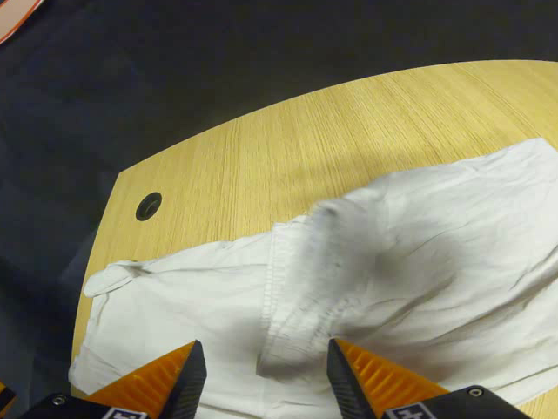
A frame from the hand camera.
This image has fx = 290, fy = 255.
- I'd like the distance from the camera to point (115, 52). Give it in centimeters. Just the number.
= 27.2
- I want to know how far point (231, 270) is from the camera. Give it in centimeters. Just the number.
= 25.1
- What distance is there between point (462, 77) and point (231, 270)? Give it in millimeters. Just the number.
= 432
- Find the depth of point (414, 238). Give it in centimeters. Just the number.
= 19.3
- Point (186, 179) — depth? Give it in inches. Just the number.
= 15.6
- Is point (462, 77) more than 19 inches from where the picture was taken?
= No.
